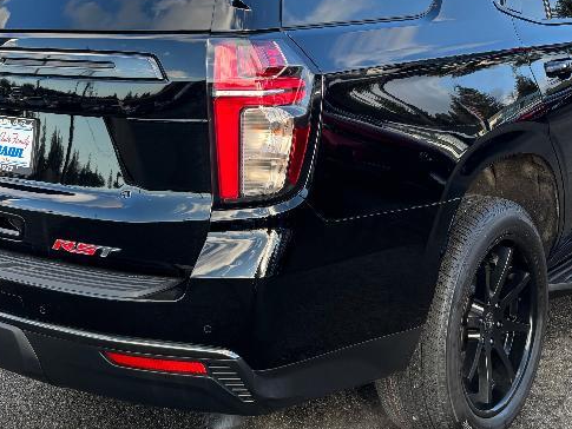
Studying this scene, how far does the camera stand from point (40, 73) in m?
2.30

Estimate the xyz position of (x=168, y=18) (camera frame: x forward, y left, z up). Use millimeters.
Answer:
(2177, 297, 495)

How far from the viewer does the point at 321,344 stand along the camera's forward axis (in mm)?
2307

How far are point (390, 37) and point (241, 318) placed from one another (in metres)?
0.90

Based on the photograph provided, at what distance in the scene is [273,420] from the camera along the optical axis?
3184 millimetres

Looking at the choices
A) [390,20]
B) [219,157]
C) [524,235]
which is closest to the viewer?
[219,157]

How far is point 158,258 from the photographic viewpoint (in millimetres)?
2197

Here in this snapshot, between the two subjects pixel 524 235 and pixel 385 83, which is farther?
pixel 524 235

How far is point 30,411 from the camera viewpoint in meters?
3.23

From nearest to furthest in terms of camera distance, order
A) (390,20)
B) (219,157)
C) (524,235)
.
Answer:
(219,157), (390,20), (524,235)

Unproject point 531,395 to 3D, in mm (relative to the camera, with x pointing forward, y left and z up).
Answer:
(3359, -925, -679)

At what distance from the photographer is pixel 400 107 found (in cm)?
240

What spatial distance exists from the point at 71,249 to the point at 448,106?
115 centimetres

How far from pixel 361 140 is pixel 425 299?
21.7 inches

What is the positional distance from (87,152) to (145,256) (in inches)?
12.7

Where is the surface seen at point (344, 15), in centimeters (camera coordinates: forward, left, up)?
(235, -16, 54)

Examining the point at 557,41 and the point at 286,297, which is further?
the point at 557,41

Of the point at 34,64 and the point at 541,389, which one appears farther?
the point at 541,389

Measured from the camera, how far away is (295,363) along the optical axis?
89.3 inches

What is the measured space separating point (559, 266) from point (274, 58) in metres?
1.89

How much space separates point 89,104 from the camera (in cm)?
224

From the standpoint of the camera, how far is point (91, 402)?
3.30 meters

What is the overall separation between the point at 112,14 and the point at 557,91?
5.41 feet
